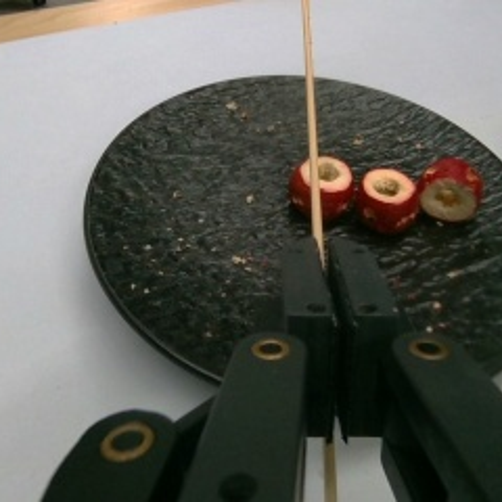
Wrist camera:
I want to know how far the fruit at pixel (450,183) is from the camera.
20.5 cm
Not the length, the width: how wide is the fruit at pixel (450,183)?
2.8 cm
Range to the plate?
20.3 cm
How far are the fruit at pixel (450,183) and the plate at pixel (193,222) from each other?
11.7 cm
